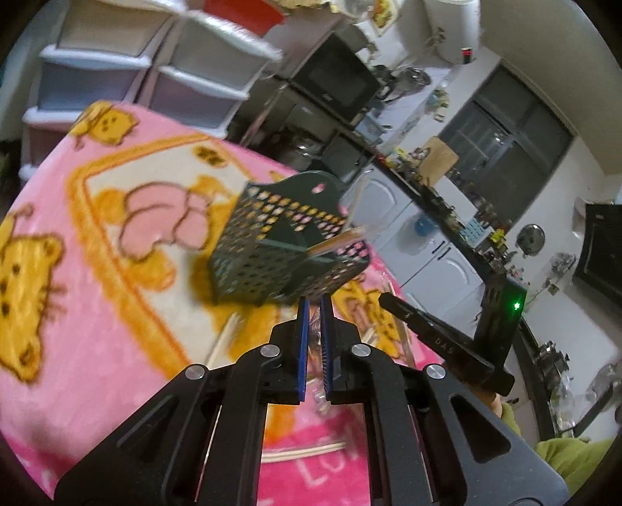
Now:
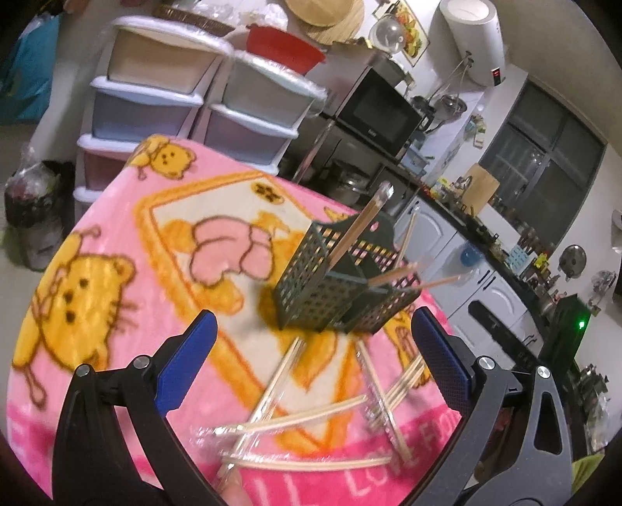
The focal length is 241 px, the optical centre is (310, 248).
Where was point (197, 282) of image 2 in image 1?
[126, 256]
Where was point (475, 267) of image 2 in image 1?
[429, 237]
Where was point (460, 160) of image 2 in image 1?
[419, 131]
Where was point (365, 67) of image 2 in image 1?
[327, 31]
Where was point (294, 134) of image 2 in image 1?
[245, 96]
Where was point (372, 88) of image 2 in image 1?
[331, 52]
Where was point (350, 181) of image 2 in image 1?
[302, 146]
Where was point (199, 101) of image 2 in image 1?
[147, 64]
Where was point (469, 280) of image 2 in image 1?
[423, 249]
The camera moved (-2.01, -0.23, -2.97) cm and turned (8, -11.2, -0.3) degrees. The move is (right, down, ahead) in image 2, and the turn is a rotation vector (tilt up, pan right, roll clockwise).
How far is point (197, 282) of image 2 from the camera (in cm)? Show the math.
Match in image 1: (126, 256)
Lens distortion: too large to triangulate
Estimated depth ≈ 26.7 cm
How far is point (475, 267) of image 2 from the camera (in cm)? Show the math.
Match in image 1: (429, 237)
Lens distortion: too large to triangulate
Estimated depth ≈ 139.1 cm
